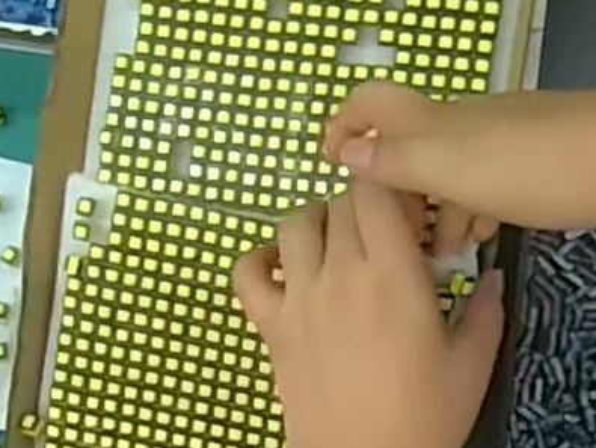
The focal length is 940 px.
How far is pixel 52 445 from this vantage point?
479 millimetres

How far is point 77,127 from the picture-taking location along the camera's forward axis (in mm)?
470

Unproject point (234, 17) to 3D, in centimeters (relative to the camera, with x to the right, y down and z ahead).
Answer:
(-3.1, -10.1, 46.0)

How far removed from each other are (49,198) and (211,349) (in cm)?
11.1

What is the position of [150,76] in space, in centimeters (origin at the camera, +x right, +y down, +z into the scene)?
(-7.3, -7.3, 46.6)

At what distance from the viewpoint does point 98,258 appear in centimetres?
46.2

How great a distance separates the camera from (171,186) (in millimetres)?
469

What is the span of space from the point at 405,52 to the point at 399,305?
14.0 centimetres

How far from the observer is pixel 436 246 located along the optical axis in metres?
0.425

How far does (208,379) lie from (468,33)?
0.684 ft

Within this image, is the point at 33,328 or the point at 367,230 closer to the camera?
the point at 367,230

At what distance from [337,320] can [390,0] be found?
6.47 inches

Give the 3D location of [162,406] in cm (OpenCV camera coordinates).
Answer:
(-6.8, 9.1, 47.0)

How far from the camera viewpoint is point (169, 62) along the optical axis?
0.465 metres

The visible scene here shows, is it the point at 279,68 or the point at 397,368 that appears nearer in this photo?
the point at 397,368

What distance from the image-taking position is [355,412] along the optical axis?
0.369 m

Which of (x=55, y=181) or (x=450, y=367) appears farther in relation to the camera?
(x=55, y=181)

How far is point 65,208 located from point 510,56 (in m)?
0.228

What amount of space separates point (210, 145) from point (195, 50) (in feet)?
0.155

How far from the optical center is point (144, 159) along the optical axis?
1.543 ft

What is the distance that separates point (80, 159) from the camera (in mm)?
473
